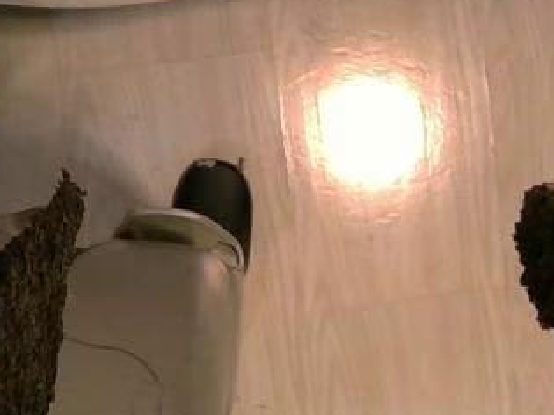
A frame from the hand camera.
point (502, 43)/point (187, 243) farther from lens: point (502, 43)
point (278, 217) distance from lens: 64.7 centimetres
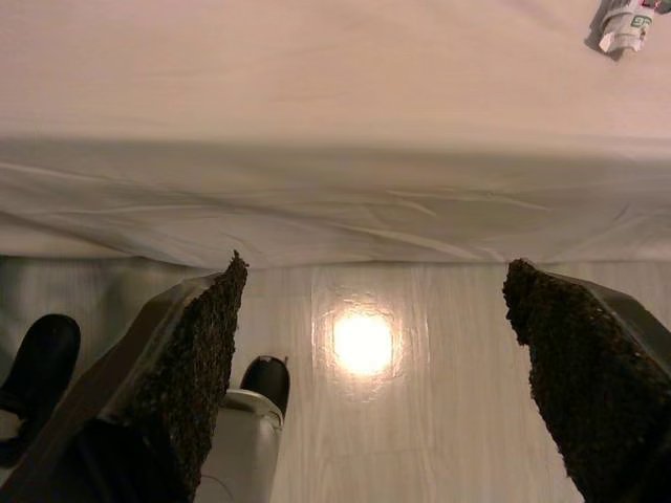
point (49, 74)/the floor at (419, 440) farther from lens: the floor at (419, 440)
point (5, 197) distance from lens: 26.6 centimetres
